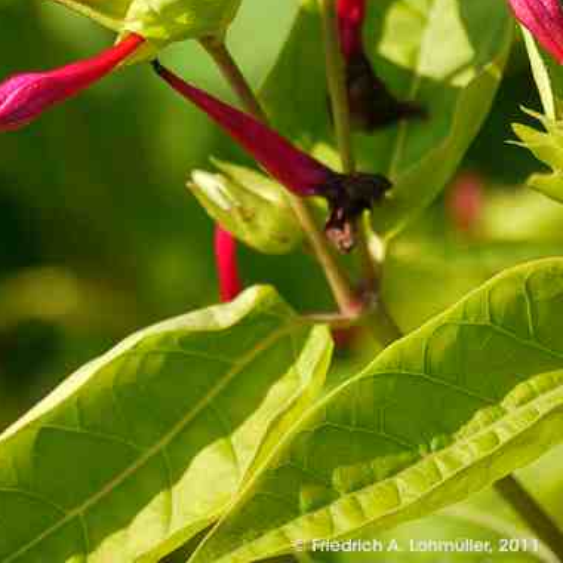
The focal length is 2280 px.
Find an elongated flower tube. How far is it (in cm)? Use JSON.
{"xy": [286, 156], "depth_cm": 29.5}
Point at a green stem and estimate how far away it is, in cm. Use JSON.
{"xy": [294, 202], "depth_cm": 30.3}
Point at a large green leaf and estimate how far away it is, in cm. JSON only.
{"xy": [434, 55], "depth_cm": 33.8}
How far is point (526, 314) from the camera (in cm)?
27.9
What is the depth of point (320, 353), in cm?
30.3
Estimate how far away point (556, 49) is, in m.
0.29
